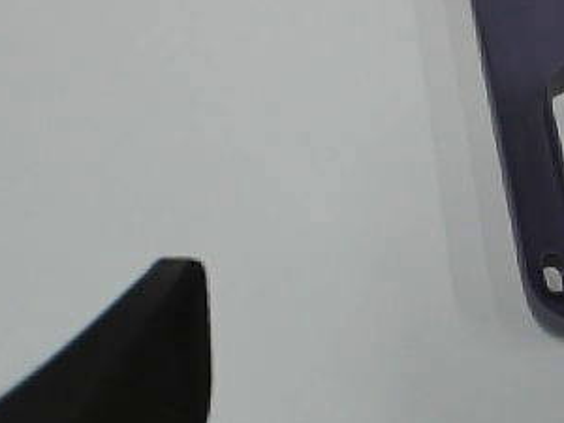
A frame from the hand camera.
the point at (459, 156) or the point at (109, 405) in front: the point at (109, 405)
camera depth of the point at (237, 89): 48.2 cm
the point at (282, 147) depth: 45.5 cm
